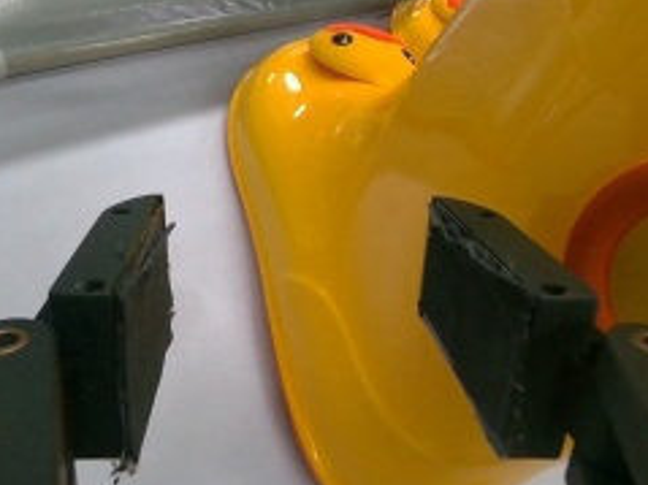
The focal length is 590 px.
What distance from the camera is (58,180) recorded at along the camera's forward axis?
0.205 m

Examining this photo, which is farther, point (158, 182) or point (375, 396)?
point (158, 182)

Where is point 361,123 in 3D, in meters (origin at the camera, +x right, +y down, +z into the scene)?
(0.012, -0.040, 0.203)

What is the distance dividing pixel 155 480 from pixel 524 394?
0.391 feet

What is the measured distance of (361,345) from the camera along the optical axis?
0.174 m

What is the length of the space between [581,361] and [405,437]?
0.088m

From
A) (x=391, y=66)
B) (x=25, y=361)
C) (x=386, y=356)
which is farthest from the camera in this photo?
(x=391, y=66)

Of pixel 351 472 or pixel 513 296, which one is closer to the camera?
pixel 513 296

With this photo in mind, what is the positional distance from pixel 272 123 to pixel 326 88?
2.4cm

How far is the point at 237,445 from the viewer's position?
178 mm

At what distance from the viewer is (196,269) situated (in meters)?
0.208

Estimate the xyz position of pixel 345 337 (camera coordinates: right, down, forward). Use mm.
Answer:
(6, 29, 180)

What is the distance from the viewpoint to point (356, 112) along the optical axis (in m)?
0.211

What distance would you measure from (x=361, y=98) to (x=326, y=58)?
2.4cm

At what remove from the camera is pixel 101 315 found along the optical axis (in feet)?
0.242

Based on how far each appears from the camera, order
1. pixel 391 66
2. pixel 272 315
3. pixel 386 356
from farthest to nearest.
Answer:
pixel 391 66 → pixel 272 315 → pixel 386 356

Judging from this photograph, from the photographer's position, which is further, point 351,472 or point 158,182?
point 158,182

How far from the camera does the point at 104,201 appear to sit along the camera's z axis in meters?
0.208

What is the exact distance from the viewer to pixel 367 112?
0.676 ft

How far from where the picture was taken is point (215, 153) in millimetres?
243

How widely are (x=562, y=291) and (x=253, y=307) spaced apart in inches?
5.50

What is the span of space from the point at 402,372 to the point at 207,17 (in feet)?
0.680

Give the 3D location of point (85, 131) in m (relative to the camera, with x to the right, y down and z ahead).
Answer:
(-0.093, -0.043, 0.222)
